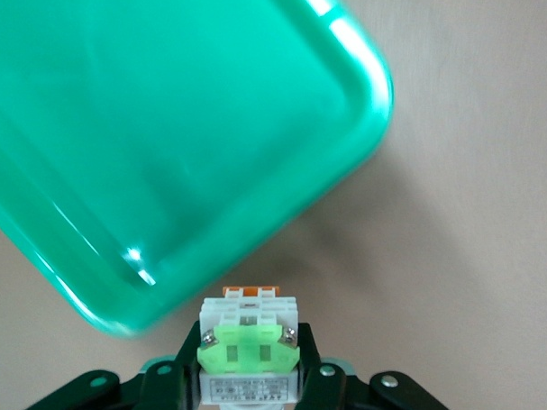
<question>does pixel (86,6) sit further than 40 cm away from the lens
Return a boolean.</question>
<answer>False</answer>
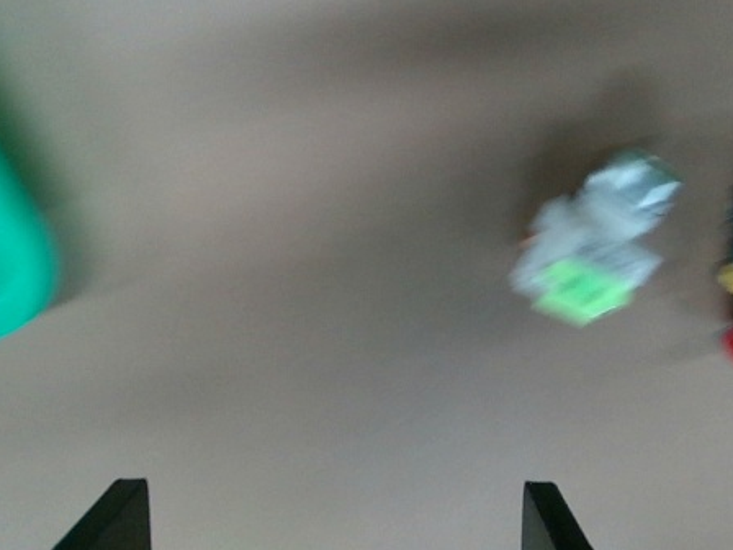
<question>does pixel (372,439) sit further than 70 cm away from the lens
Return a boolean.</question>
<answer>False</answer>
